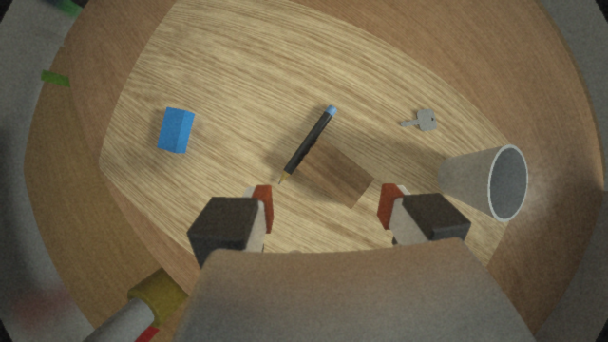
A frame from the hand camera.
Prompt: Which way and how far, horizontally and vertically, to line the fingers up with the cup? [metres] Number only. Use signs: + is right and up.
Response: [+0.143, +0.001]

Prompt: Quick one: lateral offset from the jaws to the marker? [metres] Number only. Positive means right.
Response: -0.008

Prompt: Measure the sideways offset of pixel x=241, y=84 from the jaws. [metres] Number only. Use signs: + is right.
Response: -0.088

Prompt: Which of the block near x=335, y=173 and the block near x=175, y=130 is closer to the fingertips of the robot arm?
Response: block near x=335, y=173

